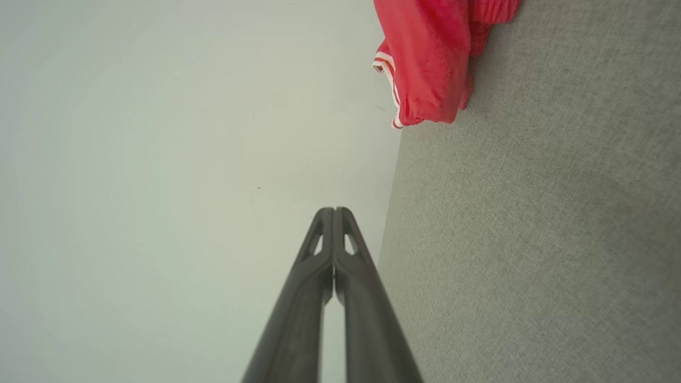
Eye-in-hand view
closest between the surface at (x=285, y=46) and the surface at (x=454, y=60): The surface at (x=454, y=60)
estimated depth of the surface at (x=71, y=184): 53.2 centimetres
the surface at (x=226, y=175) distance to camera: 55.5 centimetres
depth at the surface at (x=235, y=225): 60.5 centimetres
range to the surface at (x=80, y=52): 43.7 centimetres
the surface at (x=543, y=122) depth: 14.9 centimetres
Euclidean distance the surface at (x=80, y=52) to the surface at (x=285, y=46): 31.0 centimetres
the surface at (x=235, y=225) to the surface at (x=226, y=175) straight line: 11.1 centimetres
